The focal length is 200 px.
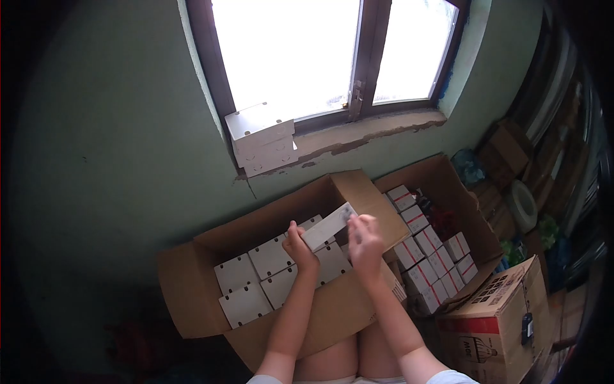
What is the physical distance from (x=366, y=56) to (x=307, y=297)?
0.602m

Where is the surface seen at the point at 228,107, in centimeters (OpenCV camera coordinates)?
(-19.3, -20.2, 39.1)

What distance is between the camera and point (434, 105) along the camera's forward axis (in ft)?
2.100

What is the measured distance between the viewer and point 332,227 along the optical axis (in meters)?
0.422

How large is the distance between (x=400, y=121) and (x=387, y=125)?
71 mm

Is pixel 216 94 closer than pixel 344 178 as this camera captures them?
Yes

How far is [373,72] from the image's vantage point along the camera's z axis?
457mm

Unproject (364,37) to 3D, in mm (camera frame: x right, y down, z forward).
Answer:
(125, -383, 354)

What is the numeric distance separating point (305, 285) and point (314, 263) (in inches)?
2.15

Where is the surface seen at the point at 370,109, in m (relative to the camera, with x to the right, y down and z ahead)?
(0.185, -0.278, 0.576)

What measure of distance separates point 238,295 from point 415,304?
713 mm

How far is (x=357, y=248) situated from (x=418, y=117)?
54.5cm

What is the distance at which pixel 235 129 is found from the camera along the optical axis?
1.231ft

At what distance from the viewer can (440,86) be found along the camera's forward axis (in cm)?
57.2

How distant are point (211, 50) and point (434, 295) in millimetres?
1076

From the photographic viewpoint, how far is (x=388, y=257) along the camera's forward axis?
672 mm

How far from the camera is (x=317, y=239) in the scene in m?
0.408

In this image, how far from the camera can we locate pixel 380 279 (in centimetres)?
35.7

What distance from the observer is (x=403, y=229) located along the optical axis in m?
0.559
